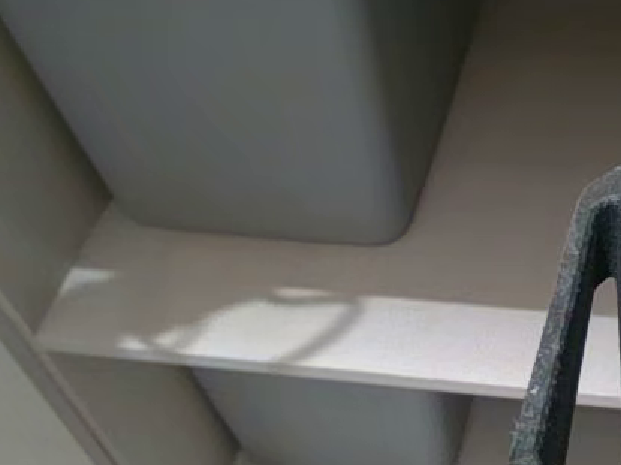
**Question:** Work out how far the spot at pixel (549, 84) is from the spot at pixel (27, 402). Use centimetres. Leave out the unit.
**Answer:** 49.4

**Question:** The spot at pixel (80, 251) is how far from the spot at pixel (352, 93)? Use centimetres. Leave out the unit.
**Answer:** 27.7

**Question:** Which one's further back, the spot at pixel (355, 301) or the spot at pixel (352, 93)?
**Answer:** spot at pixel (355, 301)

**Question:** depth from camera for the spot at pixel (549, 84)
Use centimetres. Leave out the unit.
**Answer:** 83.8

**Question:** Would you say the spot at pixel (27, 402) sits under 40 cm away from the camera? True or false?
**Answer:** False

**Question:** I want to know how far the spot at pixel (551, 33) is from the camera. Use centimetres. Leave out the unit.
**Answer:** 88.3

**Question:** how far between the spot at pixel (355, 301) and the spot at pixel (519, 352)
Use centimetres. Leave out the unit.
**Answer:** 13.1

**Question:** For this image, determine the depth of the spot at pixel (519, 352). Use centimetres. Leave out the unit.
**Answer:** 66.4

